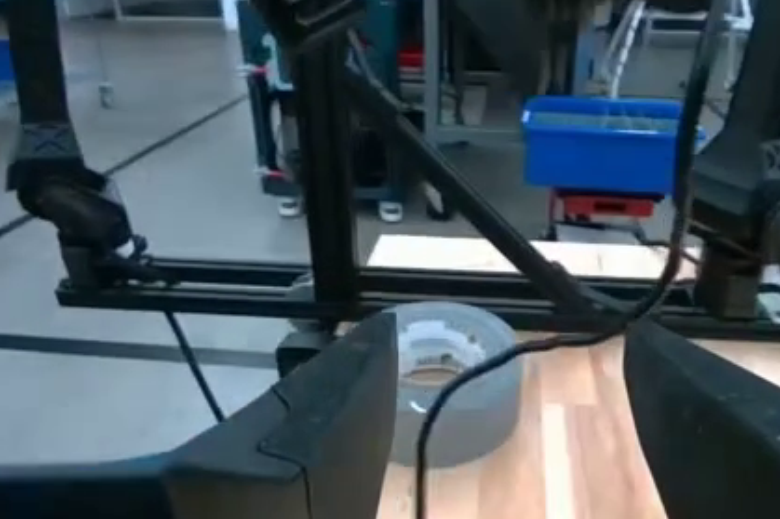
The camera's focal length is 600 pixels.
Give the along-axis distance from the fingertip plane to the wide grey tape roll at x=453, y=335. The forward offset of the wide grey tape roll at x=453, y=335 from the gripper's fingertips along the gripper's pointing direction is 0.324 meters.
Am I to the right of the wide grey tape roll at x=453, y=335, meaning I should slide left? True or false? True
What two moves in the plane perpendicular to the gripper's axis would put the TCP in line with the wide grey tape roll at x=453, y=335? The sideways and vertical offset from the gripper's axis to the wide grey tape roll at x=453, y=335 is 0.016 meters to the left and 0.183 meters down.
